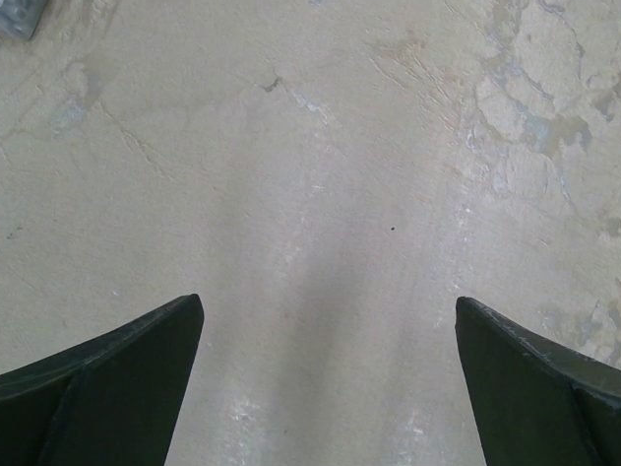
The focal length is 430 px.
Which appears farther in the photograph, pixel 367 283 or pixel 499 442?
pixel 367 283

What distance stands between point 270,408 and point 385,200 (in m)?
0.14

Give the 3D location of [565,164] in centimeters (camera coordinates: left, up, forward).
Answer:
(-16.5, 4.5, 26.1)

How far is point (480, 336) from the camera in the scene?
0.12m

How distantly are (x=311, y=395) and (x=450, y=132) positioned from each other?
0.586ft

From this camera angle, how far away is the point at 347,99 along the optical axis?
0.26 m

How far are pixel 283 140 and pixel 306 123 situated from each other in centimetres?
1.7

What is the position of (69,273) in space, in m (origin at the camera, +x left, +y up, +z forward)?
(0.131, -0.022, 0.242)

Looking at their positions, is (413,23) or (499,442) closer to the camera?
(499,442)

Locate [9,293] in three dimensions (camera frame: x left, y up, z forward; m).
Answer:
(0.160, -0.032, 0.240)

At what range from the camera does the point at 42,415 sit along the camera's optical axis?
0.07m

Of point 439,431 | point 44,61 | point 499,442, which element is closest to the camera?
point 499,442

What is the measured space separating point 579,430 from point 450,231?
0.636 ft

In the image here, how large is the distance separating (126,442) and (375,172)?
0.19 m

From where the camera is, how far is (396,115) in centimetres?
26.1

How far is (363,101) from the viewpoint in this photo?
0.859 feet

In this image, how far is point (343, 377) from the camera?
0.24 metres

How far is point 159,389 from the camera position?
0.388 ft

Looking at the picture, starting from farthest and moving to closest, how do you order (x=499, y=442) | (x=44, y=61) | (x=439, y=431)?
(x=44, y=61), (x=439, y=431), (x=499, y=442)

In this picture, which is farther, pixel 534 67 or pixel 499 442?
pixel 534 67

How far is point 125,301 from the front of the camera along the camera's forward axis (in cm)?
24.1

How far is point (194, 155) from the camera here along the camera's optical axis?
10.00 inches
